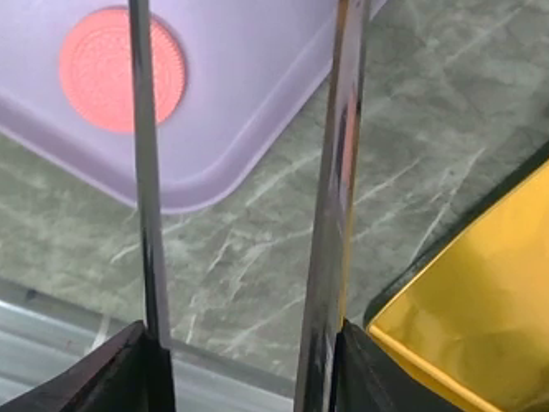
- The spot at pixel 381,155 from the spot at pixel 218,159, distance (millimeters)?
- Roughly 67 mm
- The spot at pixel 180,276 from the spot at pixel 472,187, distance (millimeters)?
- Roughly 133 mm
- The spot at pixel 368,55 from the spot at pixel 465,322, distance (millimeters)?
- Roughly 143 mm
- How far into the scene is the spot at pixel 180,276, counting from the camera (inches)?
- Roughly 11.5 in
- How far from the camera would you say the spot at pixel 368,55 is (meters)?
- Roughly 0.247 m
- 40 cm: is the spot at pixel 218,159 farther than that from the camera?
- Nope
